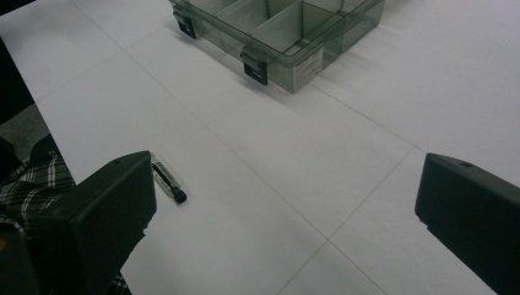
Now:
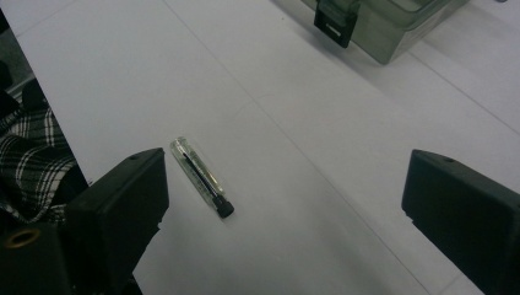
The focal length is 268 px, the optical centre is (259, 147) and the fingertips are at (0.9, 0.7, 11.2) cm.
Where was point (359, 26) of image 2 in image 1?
[270, 70]
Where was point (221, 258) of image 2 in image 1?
[177, 232]
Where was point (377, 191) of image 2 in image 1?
[289, 174]
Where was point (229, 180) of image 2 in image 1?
[185, 178]
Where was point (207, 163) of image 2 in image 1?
[169, 168]
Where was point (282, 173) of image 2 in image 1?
[223, 170]
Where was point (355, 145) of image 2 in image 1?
[274, 146]
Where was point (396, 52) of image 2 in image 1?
[296, 83]
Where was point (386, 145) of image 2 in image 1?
[295, 144]
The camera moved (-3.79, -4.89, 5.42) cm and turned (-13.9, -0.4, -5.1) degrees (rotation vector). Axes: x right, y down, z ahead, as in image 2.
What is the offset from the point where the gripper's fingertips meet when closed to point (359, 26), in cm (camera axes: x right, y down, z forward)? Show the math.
Same point in image 1: (270, 70)
Lens distortion: small
Corrected for the turn = (270, 70) rotated by (13.9, 0.4, 5.1) degrees = (284, -6)
Parallax in x = 284 - 359 = -75 px
Pixels from centre = 284 - 259 = 25 px
Depth = (focal length * move right - pixels from centre * move ahead) / parallax = (268 * (-3.79) - 25 * 5.42) / (-75) = (-1015.72 - 135.5) / (-75) = -1151.22 / (-75) = 15.3 cm
Right of the camera = (x - centre x) * depth / focal length = (359 - 259) * 15.3 / 268 = 5.7 cm
Down from the camera = (y - centre y) * depth / focal length = (26 - 147) * 15.3 / 268 = -6.9 cm
Offset = (right, down, depth) - fingertips = (5.7, -6.9, 15.3) - (0.9, 0.7, 11.2) = (4.8, -7.6, 4.1) cm
Between the fingers? no
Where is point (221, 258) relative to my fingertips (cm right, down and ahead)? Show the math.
Same point in image 1: (177, 232)
Lens distortion: small
Corrected for the turn = (177, 232) rotated by (13.9, 0.4, 5.1) degrees = (178, 157)
Parallax in y = 157 - 258 = -101 px
Pixels from centre = 157 - 147 = 10 px
Depth = (focal length * move down - pixels from centre * move ahead) / parallax = (268 * (-4.89) - 10 * 5.42) / (-101) = (-1310.52 - 54.2) / (-101) = -1364.72 / (-101) = 13.5 cm
Right of the camera = (x - centre x) * depth / focal length = (221 - 259) * 13.5 / 268 = -1.9 cm
Down from the camera = (y - centre y) * depth / focal length = (258 - 147) * 13.5 / 268 = 5.6 cm
Offset = (right, down, depth) - fingertips = (-1.9, 5.6, 13.5) - (0.9, 0.7, 11.2) = (-2.8, 4.9, 2.3) cm
Between the fingers? no
